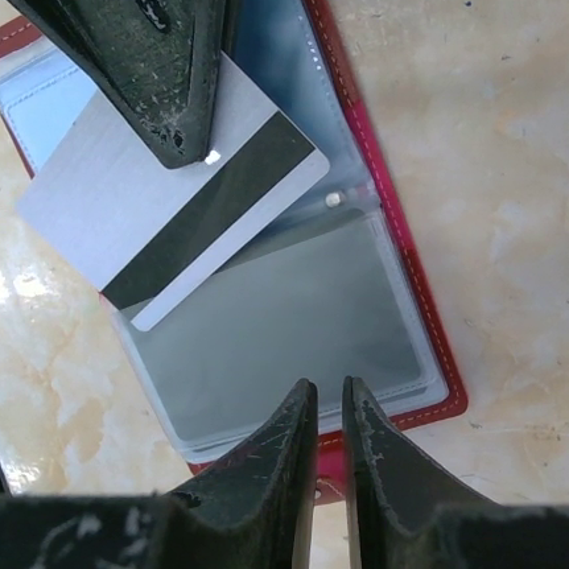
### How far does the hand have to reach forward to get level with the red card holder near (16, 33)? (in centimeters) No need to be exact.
In the pointing direction, the distance still to close between the jaws and the red card holder near (16, 33) is 9 cm.

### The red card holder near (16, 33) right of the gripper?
Nope

